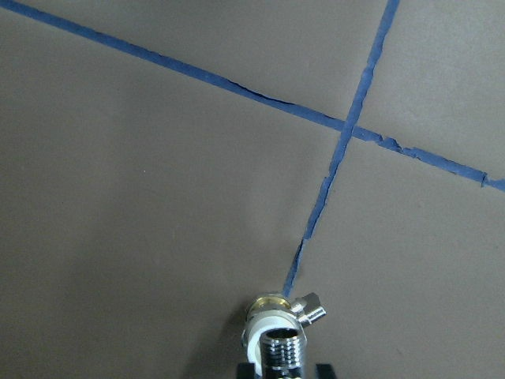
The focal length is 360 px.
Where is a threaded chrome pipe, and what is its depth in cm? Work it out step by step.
Location: (282, 345)
Endpoints: (261, 353), (304, 353)
Size in the image = 304 − 261 = 43 px
Real size ≈ 2.2 cm
Depth = focal length × real size ÷ size in the image = 360 × 2.2 ÷ 43 = 18.4 cm
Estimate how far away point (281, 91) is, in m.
0.326
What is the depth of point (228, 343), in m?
0.314
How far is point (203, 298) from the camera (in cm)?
31.7
